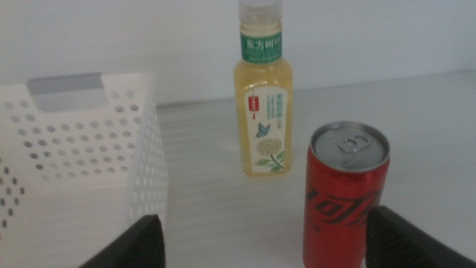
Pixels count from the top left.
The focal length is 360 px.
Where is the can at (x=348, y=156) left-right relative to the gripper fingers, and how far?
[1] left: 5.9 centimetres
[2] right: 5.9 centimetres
[2] right: 5.9 centimetres
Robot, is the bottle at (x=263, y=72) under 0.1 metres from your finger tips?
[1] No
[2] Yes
[1] No
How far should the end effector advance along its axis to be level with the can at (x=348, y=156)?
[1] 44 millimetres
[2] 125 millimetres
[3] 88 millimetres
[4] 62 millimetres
[2] 125 millimetres
